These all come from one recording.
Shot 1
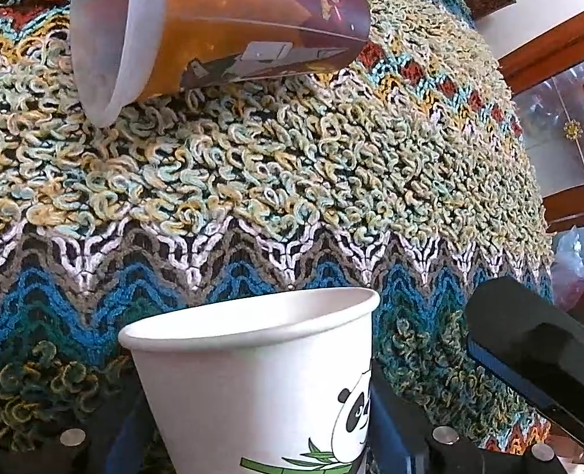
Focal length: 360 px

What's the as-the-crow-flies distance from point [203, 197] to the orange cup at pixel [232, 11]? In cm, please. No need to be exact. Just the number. 7
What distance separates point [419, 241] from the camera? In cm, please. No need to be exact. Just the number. 19
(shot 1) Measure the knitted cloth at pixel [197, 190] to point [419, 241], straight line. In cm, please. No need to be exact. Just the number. 12
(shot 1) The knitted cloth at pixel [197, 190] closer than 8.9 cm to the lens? No
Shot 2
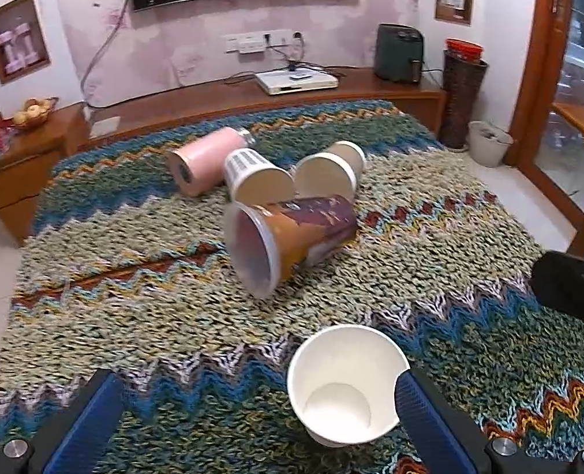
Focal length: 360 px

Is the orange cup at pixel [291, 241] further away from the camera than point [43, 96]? No
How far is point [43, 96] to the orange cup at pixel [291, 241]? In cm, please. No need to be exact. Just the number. 166
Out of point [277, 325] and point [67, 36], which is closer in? point [277, 325]
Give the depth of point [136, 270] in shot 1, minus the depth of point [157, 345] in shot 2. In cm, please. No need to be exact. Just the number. -18
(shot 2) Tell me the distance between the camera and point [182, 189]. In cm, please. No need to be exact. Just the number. 47
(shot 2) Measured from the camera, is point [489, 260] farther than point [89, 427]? Yes
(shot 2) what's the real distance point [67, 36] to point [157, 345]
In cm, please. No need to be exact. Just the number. 170
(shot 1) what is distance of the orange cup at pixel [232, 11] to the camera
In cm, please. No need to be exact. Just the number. 9
